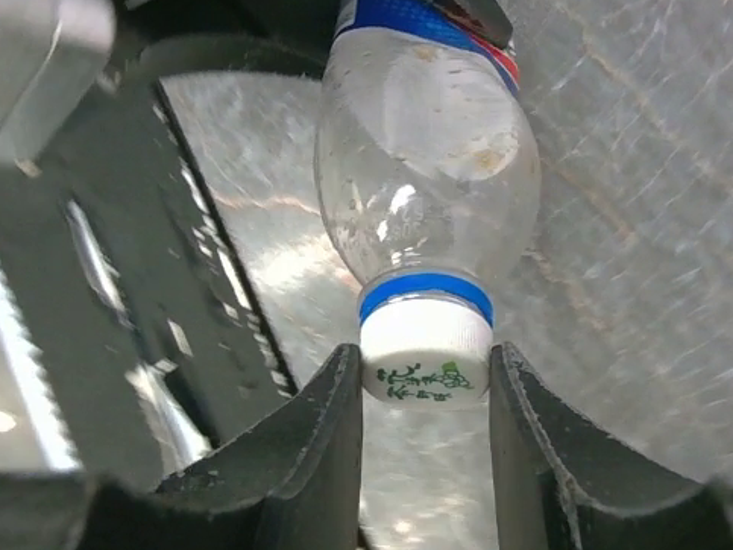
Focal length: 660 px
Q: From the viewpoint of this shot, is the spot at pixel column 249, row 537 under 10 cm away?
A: Yes
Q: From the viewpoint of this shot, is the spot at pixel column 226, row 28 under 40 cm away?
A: Yes
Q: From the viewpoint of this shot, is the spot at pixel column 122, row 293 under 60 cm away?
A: Yes
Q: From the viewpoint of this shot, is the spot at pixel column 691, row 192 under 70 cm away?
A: Yes
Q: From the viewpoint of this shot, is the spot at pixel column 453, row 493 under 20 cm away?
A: No
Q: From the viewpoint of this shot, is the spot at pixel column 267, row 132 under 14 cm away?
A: No
